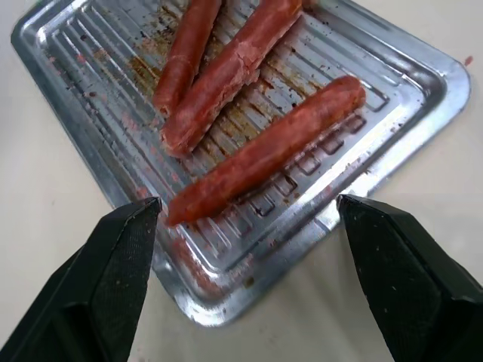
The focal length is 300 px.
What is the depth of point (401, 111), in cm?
11.1
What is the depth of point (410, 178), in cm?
10.9
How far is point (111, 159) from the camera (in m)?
0.15
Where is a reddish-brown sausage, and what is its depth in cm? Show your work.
Location: (178, 73)
Opposite edges: (170, 49), (200, 60)
Size in pixels = √((200 - 170)² + (60 - 49)²) = 32 px
Physical size ≈ 1.5 cm
Depth = focal length × physical size / size in pixels = 300 × 1.5 / 32 = 14.1 cm
